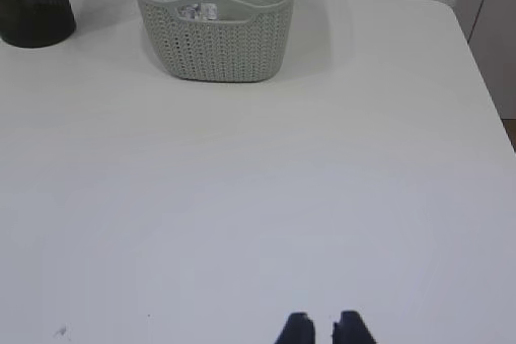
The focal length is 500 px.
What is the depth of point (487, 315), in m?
0.39
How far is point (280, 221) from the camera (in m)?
0.42
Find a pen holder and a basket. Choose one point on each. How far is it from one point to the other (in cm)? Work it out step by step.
Pen holder: at (35, 23), depth ~ 52.6 cm
Basket: at (218, 44), depth ~ 48.6 cm
Offset across the image ~ 20.3 cm
Depth offset = 52.6 - 48.6 = 4.0 cm
Distance = sqrt(offset across the image**2 + depth offset**2) = sqrt(20.3**2 + 4.0**2) = 20.7 cm
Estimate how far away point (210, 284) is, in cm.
37.9
